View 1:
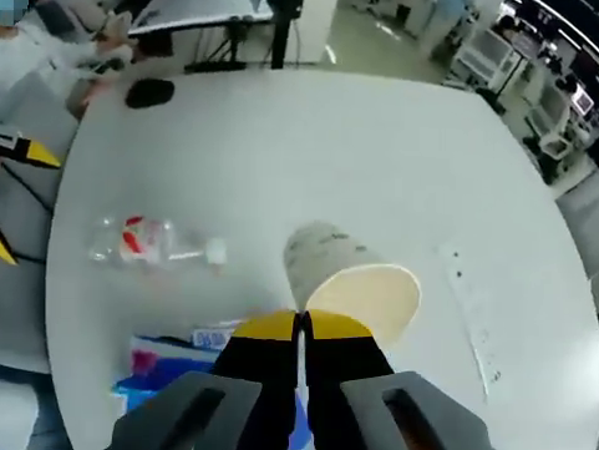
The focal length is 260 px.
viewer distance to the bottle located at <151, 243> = 24.1 cm
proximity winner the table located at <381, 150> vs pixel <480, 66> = The table located at <381, 150>
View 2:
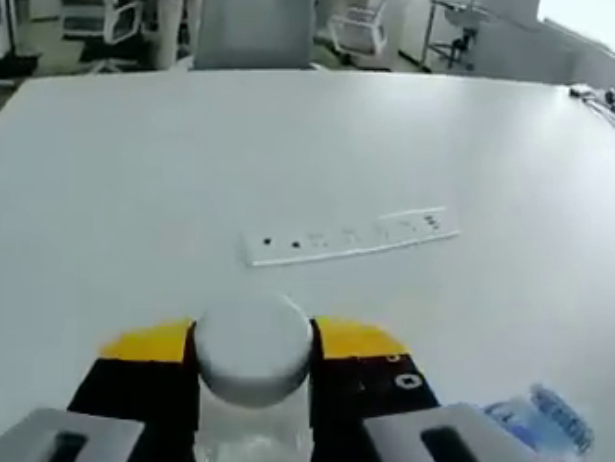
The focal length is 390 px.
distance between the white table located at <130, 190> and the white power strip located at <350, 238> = 29.7 cm
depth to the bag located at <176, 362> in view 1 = 20.9 cm
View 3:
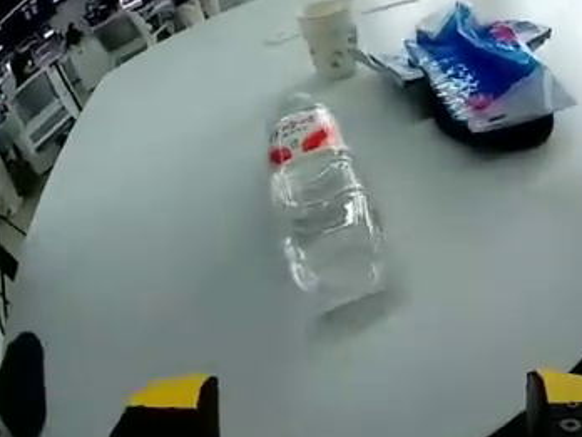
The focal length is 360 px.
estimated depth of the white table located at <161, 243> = 27.6 cm
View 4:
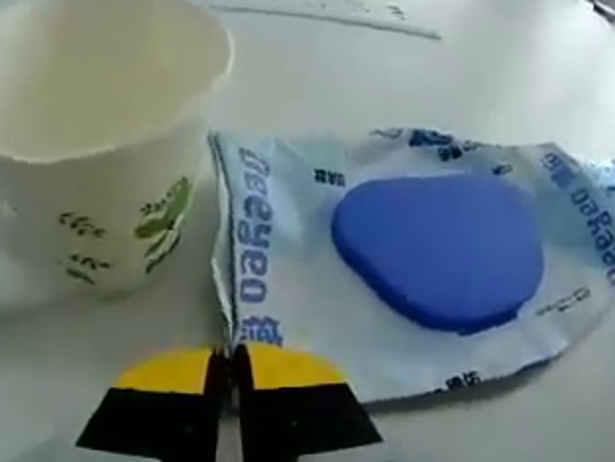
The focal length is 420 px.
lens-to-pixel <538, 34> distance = 46.0 cm
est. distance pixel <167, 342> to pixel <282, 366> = 4.8 cm
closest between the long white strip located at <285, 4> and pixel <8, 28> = Pixel <8, 28>
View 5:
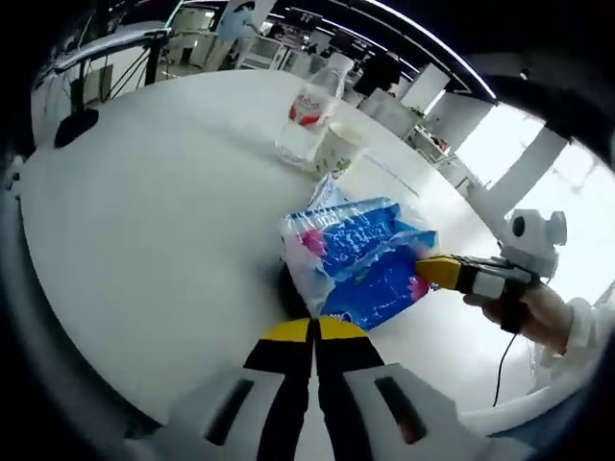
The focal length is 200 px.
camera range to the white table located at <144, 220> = 14.2 cm
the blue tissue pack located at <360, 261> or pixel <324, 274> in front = Pixel <324, 274>
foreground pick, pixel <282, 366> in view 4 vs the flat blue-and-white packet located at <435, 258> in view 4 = Pixel <282, 366> in view 4
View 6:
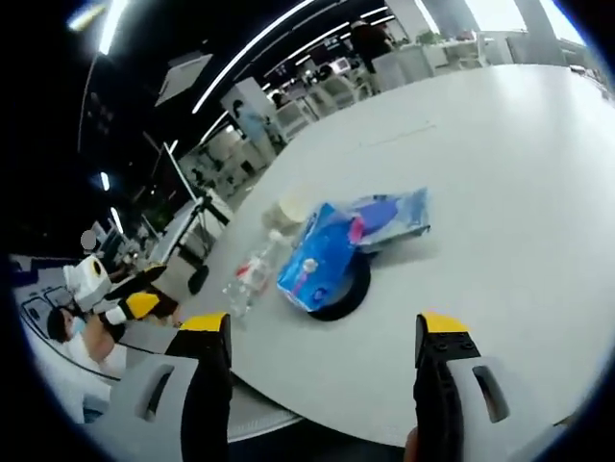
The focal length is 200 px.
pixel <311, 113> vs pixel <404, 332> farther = Pixel <311, 113>
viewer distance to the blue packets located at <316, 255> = 26.2 cm
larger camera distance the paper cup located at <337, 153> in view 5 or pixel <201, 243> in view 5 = The paper cup located at <337, 153> in view 5
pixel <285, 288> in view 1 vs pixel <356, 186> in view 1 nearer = Pixel <285, 288> in view 1
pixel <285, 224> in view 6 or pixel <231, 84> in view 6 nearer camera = Pixel <285, 224> in view 6
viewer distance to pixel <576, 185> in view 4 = 19.8 cm
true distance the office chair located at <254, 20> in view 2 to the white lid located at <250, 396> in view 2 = 155.4 cm
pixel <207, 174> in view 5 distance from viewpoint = 21.1 cm
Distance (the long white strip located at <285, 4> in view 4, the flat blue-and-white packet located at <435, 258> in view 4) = 23.5 cm
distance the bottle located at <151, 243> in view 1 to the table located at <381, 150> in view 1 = 39.8 cm
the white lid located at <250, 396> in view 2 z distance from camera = 9.9 cm
